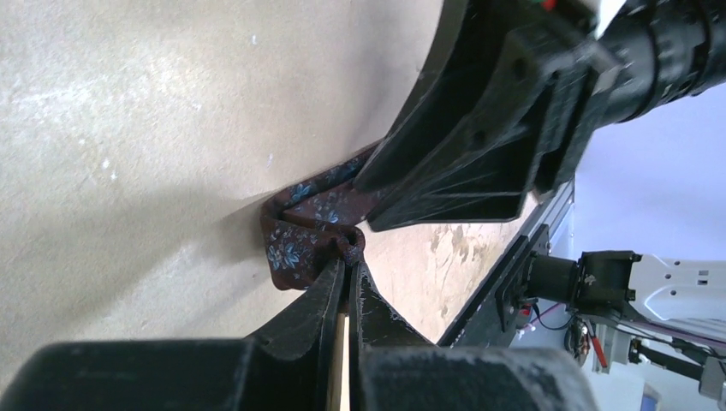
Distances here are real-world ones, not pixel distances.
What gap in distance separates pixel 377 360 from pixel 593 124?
15.6 cm

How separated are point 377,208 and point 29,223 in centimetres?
13.8

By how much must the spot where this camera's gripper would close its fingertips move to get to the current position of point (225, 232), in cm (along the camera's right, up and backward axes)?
(-6.2, 1.2, -3.1)

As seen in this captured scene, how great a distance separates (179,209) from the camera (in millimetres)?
161

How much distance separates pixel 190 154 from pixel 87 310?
0.072 metres

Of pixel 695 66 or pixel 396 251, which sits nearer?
pixel 695 66

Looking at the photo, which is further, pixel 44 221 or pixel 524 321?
pixel 524 321

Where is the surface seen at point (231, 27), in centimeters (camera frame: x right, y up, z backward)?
(-6.3, 8.3, -16.9)

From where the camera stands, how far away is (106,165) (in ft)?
0.454

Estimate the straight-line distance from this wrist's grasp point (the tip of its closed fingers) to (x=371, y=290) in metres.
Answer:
0.042

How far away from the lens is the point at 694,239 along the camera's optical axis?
0.639m

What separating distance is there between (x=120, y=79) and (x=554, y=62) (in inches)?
6.11

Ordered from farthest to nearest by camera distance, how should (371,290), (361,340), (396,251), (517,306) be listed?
(517,306) > (396,251) > (371,290) > (361,340)

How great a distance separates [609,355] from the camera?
50.43 inches

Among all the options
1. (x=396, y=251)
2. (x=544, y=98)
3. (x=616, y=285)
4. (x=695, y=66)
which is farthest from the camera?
(x=616, y=285)

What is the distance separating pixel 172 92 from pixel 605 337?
1.532 m

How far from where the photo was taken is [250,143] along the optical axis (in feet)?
0.604

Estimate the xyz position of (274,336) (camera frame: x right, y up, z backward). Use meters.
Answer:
(-0.019, -0.026, -0.074)

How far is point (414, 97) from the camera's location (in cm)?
18.6

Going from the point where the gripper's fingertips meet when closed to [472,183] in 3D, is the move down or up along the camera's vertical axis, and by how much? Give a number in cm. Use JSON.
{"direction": "up", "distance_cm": 3.6}

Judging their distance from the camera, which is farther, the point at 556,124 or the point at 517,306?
the point at 517,306

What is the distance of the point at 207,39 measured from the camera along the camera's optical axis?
162mm

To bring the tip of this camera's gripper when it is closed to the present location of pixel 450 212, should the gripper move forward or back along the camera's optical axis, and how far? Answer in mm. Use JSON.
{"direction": "forward", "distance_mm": 50}

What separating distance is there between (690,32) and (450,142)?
0.348ft

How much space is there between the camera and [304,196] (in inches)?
8.16

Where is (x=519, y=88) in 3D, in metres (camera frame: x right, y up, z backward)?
(0.054, 0.042, -0.130)

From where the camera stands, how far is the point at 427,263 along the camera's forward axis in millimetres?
336
